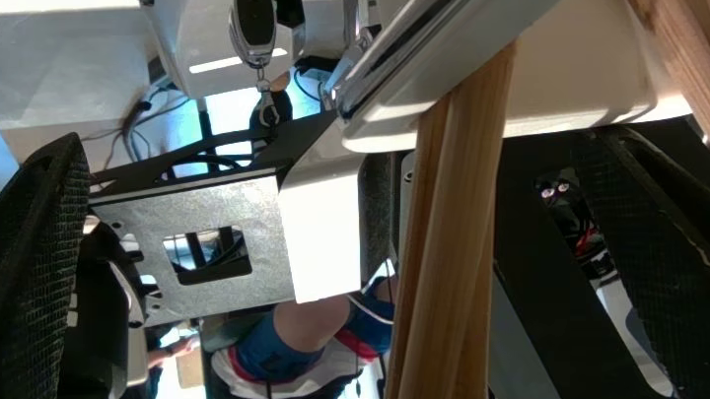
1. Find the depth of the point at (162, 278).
~448 millimeters
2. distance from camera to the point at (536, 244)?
~360 millimeters
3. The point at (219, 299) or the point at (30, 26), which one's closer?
the point at (219, 299)
